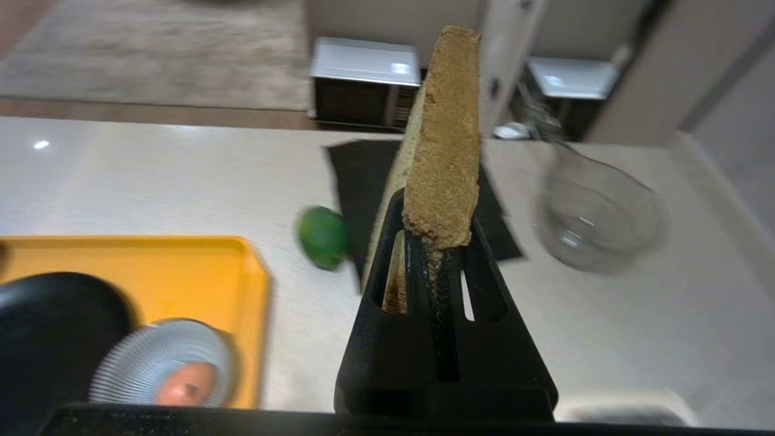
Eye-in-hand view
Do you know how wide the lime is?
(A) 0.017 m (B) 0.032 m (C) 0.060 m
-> C
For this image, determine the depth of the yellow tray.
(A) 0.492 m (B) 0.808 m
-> A
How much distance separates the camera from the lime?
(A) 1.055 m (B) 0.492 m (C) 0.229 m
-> B
